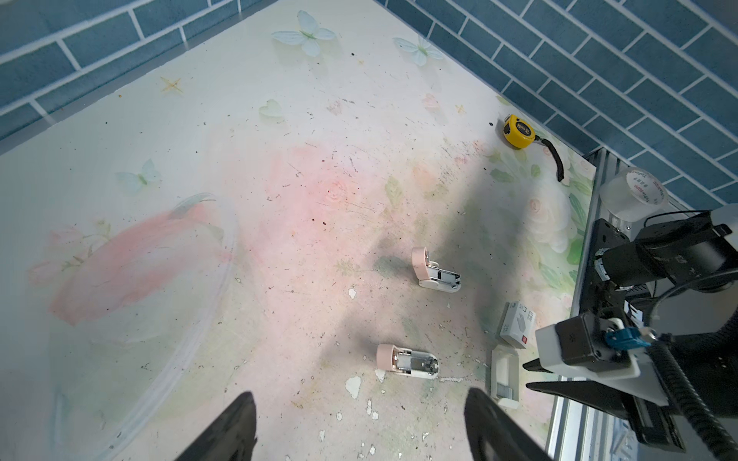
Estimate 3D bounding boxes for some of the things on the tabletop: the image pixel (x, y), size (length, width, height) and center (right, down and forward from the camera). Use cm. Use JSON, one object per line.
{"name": "pink and white stapler", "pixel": [429, 274], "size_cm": [9.1, 2.9, 6.0], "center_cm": [8.8, 5.2, 33.7]}

